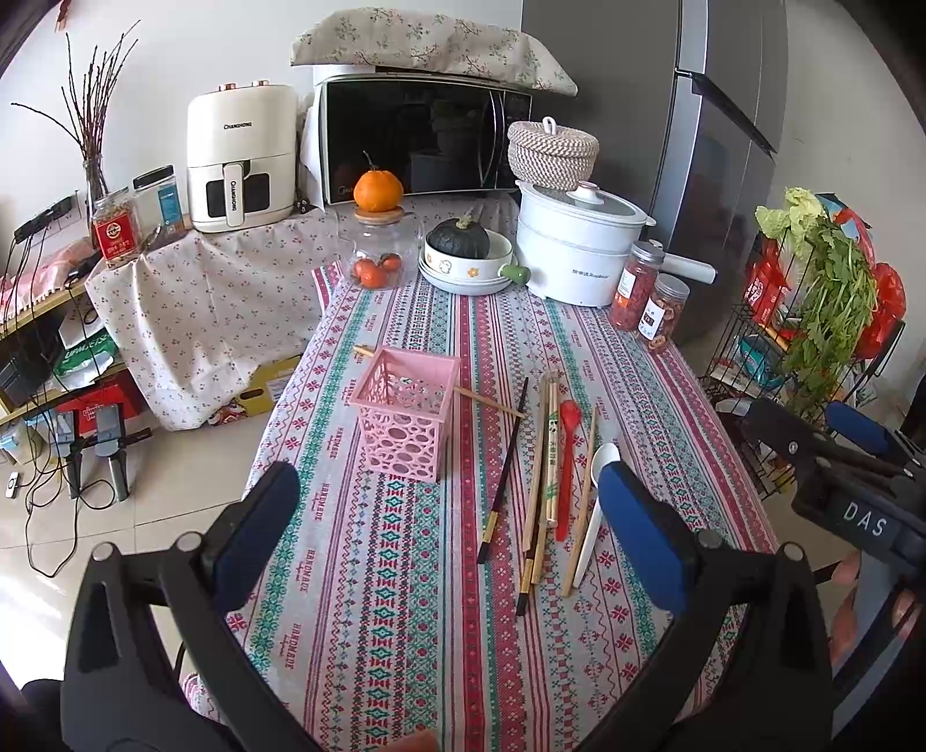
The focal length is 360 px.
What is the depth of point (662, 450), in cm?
36.3
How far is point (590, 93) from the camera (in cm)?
64.2
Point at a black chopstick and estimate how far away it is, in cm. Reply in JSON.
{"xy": [503, 479], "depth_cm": 33.1}
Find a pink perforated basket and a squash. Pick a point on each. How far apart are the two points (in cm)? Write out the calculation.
Pink perforated basket: at (393, 434), depth: about 28.9 cm
Squash: at (461, 239), depth: about 54.6 cm
Difference across the image: about 26.7 cm
Depth difference = 54.6 - 28.9 = 25.7 cm
Distance = sqrt(difference across the image^2 + depth difference^2) = sqrt(26.7^2 + 25.7^2) = 37.1 cm
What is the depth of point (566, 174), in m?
0.52
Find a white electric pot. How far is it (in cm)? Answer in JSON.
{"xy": [577, 236], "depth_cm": 49.7}
